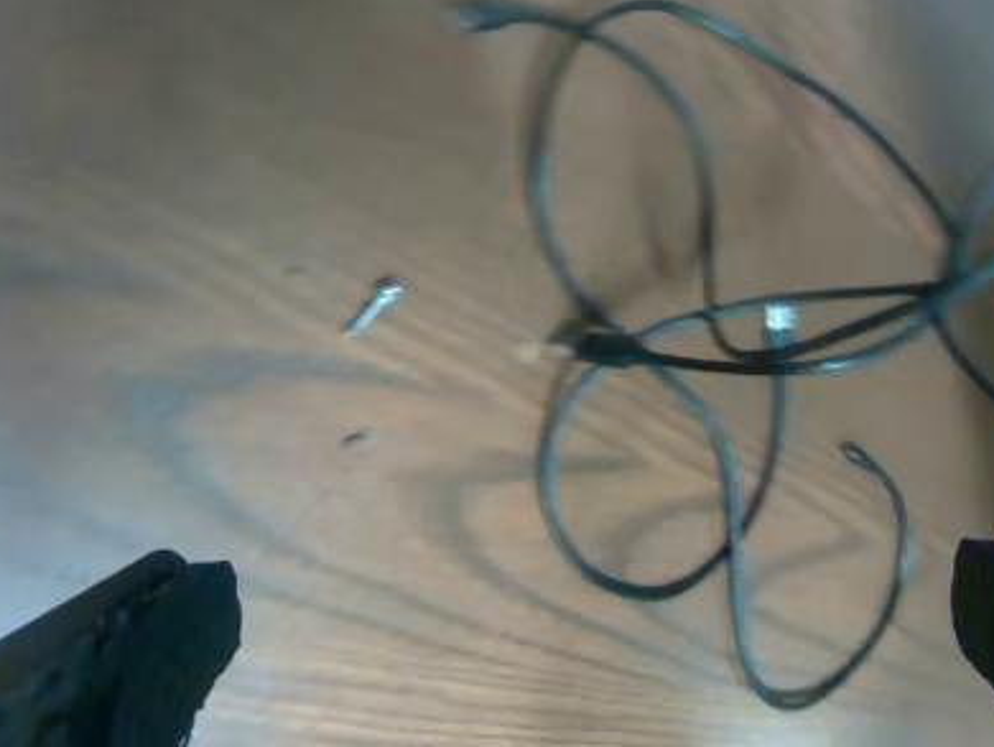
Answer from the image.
the small screw at x=386, y=291 approach depth from the gripper tips (mm):
201
the small screw at x=386, y=291 horizontal side vs hand:
left
